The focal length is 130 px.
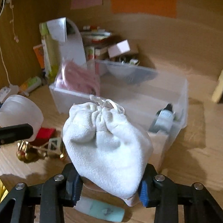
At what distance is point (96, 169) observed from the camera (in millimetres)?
77

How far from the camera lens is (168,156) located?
20.3cm

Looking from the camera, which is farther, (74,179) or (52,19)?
(52,19)

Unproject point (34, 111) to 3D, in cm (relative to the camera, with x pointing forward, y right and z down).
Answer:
(14.4, -9.4, -0.2)

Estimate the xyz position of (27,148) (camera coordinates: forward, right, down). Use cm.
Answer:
(19.6, -15.1, 6.4)

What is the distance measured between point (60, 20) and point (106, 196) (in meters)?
0.397

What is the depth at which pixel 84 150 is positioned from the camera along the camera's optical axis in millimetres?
83

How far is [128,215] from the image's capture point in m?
0.136

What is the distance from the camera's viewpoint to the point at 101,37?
0.332 meters

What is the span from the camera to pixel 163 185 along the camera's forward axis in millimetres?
63

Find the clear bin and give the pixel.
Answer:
(181, 97)

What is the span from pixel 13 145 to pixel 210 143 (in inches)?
16.67

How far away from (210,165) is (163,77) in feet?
0.704

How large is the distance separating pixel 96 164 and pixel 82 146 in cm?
1.5

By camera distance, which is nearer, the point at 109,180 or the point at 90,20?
the point at 109,180

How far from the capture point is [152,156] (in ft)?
0.469

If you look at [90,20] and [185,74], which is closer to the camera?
[185,74]

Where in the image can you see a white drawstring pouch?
(108, 147)

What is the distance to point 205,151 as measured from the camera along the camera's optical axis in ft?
0.657
